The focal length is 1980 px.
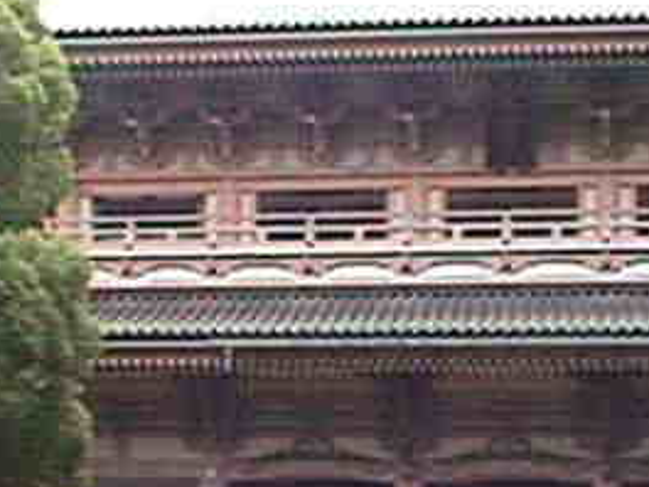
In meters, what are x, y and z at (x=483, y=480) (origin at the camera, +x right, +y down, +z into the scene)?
(2.60, 3.90, 32.38)

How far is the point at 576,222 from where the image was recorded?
1312 inches

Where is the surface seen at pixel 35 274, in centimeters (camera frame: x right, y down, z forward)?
(-339, 36, 2339)

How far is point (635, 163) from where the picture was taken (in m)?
33.4

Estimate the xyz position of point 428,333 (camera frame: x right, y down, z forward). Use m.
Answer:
(1.61, 1.39, 30.55)

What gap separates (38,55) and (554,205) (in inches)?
476

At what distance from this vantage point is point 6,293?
73.8ft

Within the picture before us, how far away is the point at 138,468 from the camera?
3290 cm

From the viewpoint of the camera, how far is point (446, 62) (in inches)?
1285

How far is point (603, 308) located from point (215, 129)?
7.65 m

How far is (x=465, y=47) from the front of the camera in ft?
107

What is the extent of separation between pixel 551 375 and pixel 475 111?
5062 mm

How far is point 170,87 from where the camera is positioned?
3408cm

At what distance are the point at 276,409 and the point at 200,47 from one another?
6139 mm

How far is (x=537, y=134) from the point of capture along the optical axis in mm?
33861

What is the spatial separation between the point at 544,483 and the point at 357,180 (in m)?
6.08

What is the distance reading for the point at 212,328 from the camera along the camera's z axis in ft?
103

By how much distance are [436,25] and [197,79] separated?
421 cm
